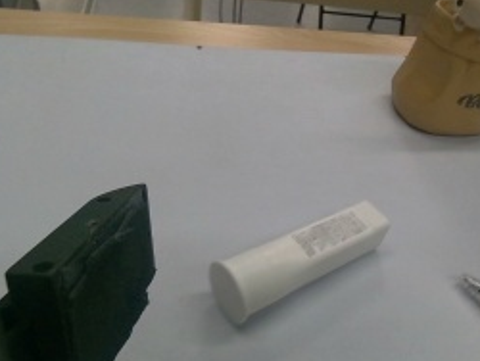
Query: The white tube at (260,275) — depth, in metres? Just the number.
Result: 0.165
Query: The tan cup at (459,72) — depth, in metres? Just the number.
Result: 0.273
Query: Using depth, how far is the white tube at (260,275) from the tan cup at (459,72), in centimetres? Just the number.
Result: 20.2
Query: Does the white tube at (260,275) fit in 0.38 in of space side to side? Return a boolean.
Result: False
